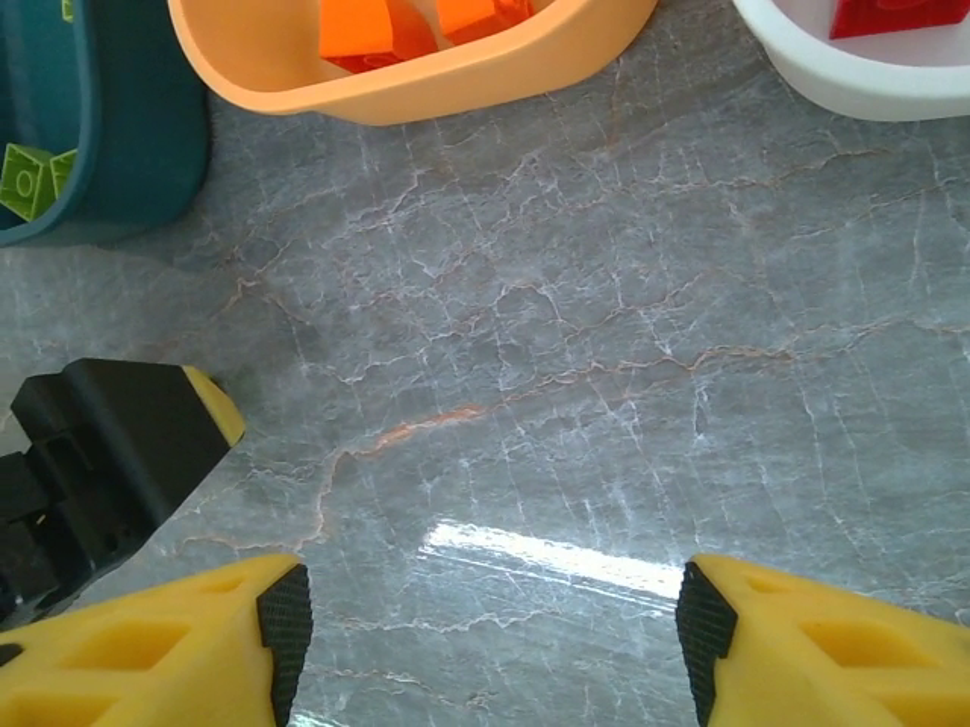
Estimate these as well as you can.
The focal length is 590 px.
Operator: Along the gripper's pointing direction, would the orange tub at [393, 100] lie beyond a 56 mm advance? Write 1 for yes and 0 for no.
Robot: 1
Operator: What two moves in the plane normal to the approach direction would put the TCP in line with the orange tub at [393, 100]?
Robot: 30 mm to the left; 65 mm up
